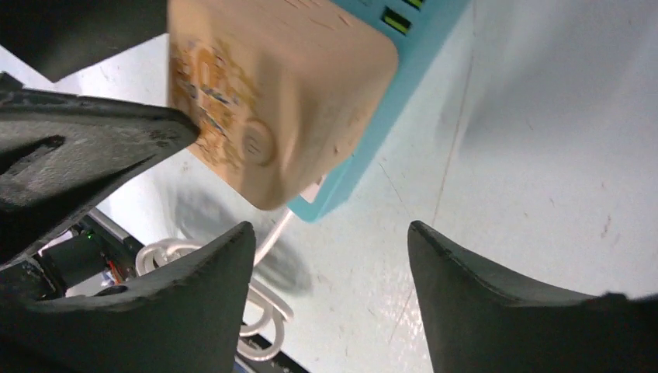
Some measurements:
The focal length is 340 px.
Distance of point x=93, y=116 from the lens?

About 3.7 inches

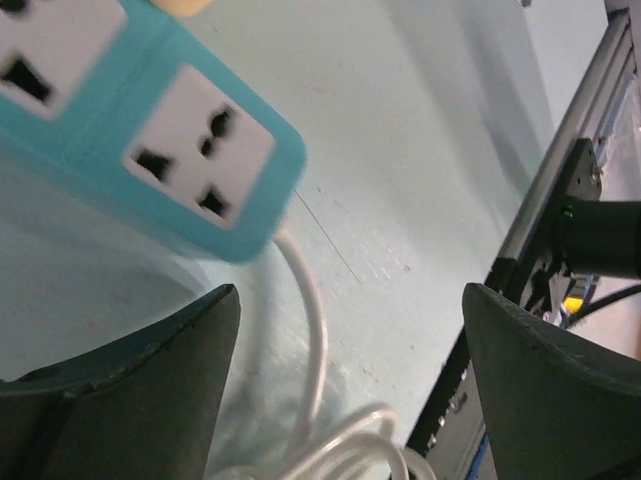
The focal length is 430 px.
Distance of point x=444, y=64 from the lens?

About 9.5 inches

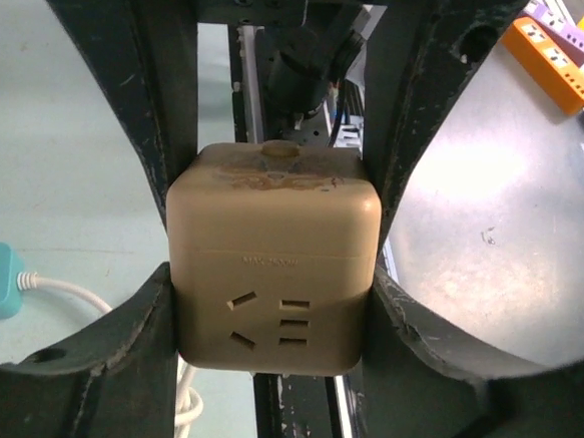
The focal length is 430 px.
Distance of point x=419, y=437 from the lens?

About 3.1 inches

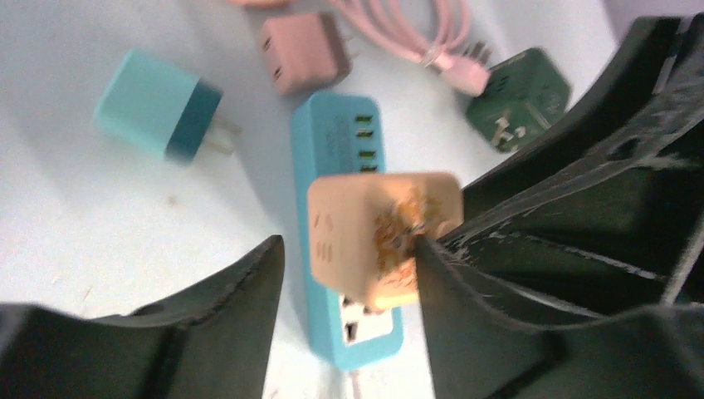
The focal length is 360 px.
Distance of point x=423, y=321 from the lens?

About 5.1 inches

